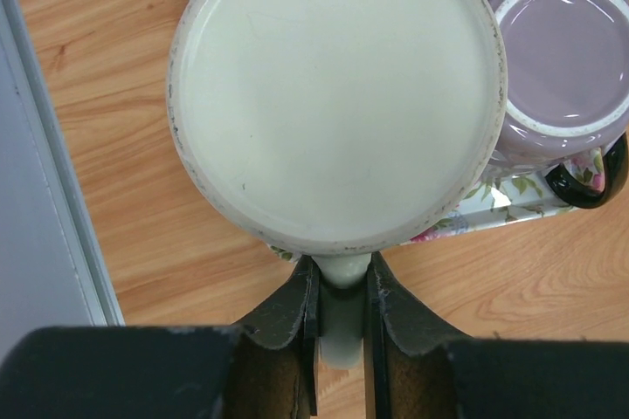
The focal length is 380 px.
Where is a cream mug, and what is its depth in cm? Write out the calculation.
Pixel: (324, 91)
Edge pixels: (176, 144), (495, 144)
Size in pixels = 495 − 176 = 319 px
Real size ≈ 9.2 cm
Depth = focal length × real size / size in pixels = 380 × 9.2 / 319 = 11.0 cm
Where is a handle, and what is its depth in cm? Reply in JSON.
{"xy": [587, 198], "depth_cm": 21.5}
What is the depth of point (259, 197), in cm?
10.9
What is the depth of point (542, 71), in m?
0.161
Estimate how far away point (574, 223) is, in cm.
24.5
